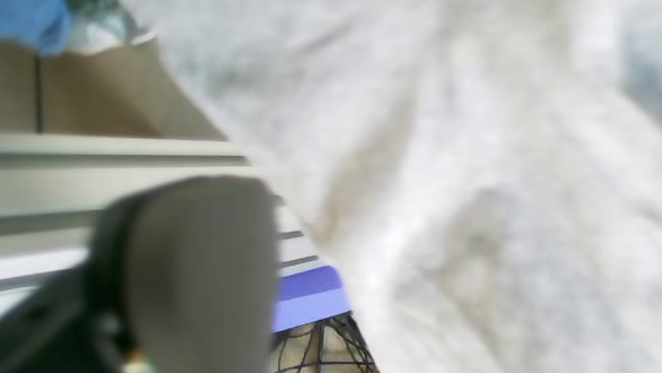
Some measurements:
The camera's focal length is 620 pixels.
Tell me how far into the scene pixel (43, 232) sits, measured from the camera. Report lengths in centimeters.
23.5 centimeters.
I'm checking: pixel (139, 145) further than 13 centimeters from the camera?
Yes.
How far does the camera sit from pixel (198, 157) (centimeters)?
31.9 centimeters.
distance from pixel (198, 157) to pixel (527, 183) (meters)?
0.186 meters.
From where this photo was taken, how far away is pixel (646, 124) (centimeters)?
15.7 centimeters.
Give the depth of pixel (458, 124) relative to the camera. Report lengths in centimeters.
18.1 centimeters.
